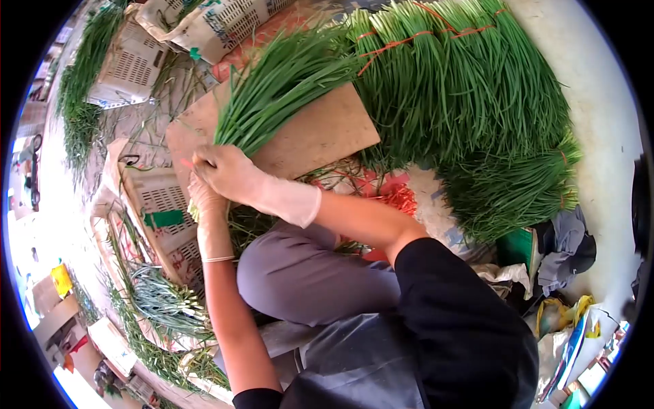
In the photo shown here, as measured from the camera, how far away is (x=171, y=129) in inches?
16.05

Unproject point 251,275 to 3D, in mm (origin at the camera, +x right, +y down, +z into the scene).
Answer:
(-105, 91, 256)

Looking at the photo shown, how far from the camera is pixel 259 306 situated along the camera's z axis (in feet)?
0.859

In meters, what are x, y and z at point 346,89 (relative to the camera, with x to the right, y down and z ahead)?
(0.037, -0.256, 0.403)

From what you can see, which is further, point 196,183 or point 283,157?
point 283,157

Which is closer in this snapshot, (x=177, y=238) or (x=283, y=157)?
(x=283, y=157)

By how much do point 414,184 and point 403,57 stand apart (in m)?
0.476

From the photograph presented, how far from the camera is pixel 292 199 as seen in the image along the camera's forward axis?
0.267m

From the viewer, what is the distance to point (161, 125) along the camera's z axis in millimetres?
678

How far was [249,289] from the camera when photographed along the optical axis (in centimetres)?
25.8

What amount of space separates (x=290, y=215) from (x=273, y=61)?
0.286m

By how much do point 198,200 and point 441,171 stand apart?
2.683 feet

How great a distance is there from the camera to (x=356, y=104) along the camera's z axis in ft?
1.348

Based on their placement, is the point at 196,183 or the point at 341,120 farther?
the point at 341,120

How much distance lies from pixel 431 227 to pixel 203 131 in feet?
2.877

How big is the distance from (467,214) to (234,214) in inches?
36.51

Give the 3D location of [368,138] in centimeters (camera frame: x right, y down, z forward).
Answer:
(8.1, -14.6, 42.1)

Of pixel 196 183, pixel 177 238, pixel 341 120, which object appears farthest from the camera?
pixel 177 238

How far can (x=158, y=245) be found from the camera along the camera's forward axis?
1.451 ft

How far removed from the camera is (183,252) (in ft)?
1.791

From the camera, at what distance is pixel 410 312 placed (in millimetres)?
209

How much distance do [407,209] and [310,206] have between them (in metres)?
0.536

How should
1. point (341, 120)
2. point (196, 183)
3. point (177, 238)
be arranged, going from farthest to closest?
point (177, 238) → point (341, 120) → point (196, 183)
